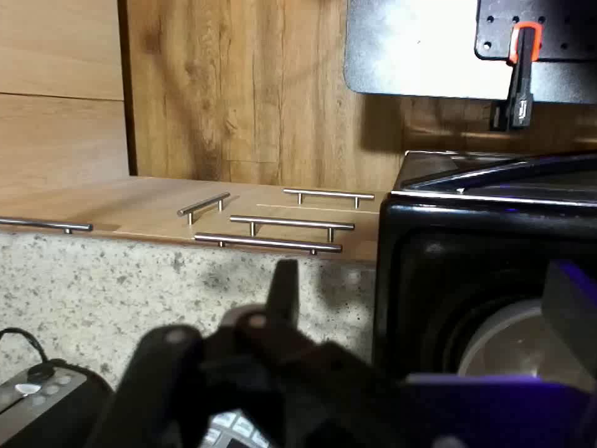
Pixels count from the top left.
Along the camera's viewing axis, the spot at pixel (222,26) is 1.343 m out.
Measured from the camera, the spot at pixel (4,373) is 0.651 m away.
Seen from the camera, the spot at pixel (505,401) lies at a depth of 0.087 m.
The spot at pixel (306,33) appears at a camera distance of 1.283 m.
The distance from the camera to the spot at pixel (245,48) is 1.337 m.
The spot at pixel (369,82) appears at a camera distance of 0.542 m.
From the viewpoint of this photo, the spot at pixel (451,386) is 0.092 m away.
